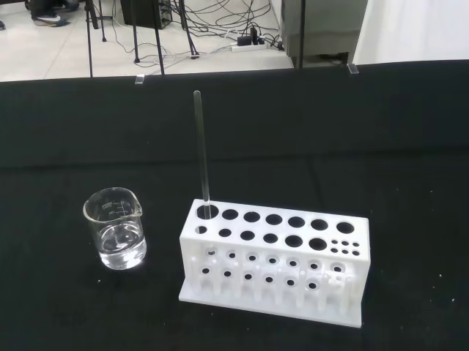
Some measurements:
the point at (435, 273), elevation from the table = 0.00 metres.
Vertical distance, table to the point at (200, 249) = 0.07 metres.
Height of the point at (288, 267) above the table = 0.06 metres.
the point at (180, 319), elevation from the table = 0.00 metres.
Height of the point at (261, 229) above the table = 0.09 metres.
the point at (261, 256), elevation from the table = 0.07 metres.
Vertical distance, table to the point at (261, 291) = 0.02 metres.
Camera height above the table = 0.50 metres.
